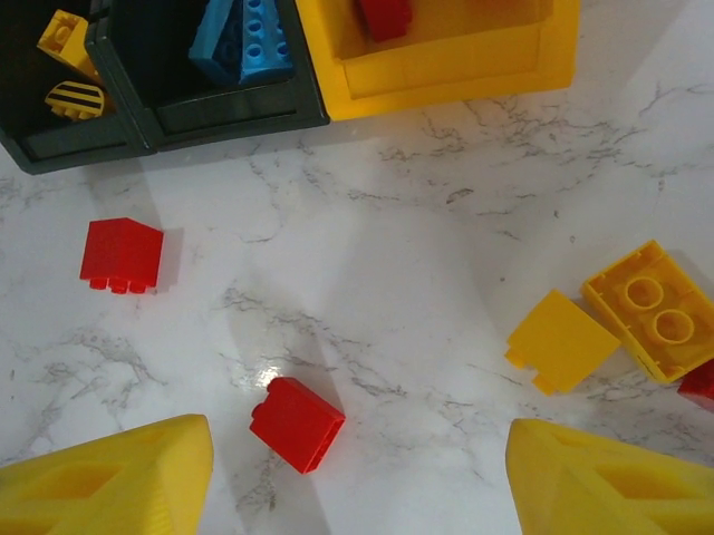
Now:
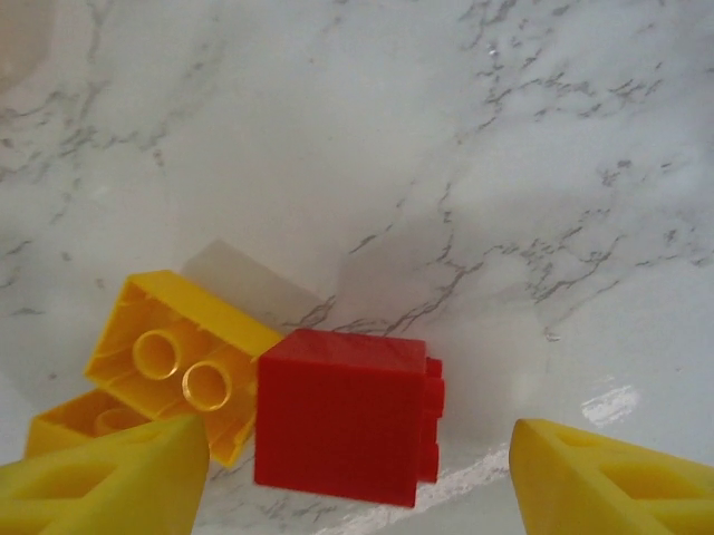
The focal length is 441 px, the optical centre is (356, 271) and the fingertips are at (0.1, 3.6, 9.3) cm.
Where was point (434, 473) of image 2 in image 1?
out of view
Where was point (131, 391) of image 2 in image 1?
[610, 306]
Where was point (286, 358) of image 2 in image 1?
out of view
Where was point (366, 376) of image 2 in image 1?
out of view
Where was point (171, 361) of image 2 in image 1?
[651, 301]
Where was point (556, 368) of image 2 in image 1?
out of view
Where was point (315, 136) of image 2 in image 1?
out of view
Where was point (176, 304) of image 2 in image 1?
[682, 269]
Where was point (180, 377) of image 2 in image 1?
[654, 312]
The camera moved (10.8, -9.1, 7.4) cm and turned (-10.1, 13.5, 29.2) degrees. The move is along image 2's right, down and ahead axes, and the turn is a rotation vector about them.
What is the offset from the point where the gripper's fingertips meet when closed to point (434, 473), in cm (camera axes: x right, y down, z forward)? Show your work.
Same point in image 1: out of view, so can't triangulate
Depth by eye ≈ 10.2 cm
Right of the camera = (x - centre x) * depth / focal length = (434 - 356) * 10.2 / 441 = 1.8 cm
Down from the camera = (y - centre y) * depth / focal length = (473 - 271) * 10.2 / 441 = 4.7 cm
Offset = (right, down, depth) - fingertips = (1.8, 4.7, 10.2) - (0.1, 3.6, 9.3) = (1.7, 1.1, 0.9) cm
Between the fingers? maybe
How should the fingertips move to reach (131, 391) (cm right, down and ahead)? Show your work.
Same point in image 1: (610, 306)
Lens distortion: small
Without the rotation = (610, 306) rotated by (10.1, -13.5, -29.2) degrees = (462, 137)
Parallax in x = 462 - 131 = 331 px
Pixels from centre = 462 - 356 = 106 px
Depth = (focal length * move right - pixels from centre * move ahead) / parallax = (441 * 10.8 - 106 * 7.4) / 331 = (4762.8 - 784.4) / 331 = 3978.4 / 331 = 12.0 cm
Right of the camera = (x - centre x) * depth / focal length = (131 - 356) * 12.0 / 441 = -6.1 cm
Down from the camera = (y - centre y) * depth / focal length = (391 - 271) * 12.0 / 441 = 3.3 cm
Offset = (right, down, depth) - fingertips = (-6.1, 3.3, 12.0) - (0.1, 3.6, 9.3) = (-6.2, -0.3, 2.7) cm
Between the fingers? no
